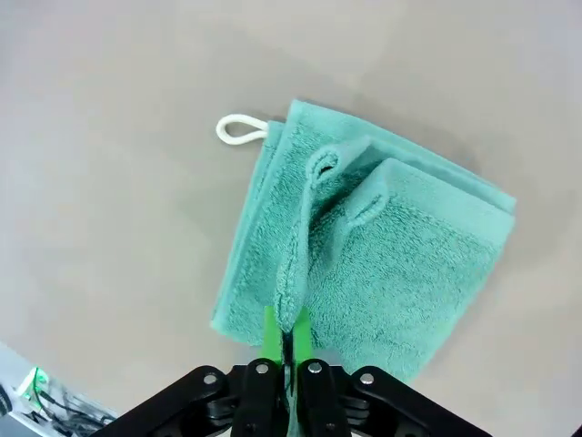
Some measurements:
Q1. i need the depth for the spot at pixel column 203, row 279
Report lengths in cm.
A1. 23.4 cm.

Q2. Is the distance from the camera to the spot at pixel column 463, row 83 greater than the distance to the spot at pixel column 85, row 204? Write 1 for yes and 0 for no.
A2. 0

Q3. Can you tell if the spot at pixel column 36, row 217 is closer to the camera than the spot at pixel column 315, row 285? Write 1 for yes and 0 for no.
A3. 0

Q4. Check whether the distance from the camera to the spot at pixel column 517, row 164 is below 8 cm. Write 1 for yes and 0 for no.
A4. 0

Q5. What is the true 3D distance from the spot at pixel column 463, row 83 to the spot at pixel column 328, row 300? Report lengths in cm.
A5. 16.4 cm.

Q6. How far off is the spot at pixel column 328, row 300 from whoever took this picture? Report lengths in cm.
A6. 18.8 cm.

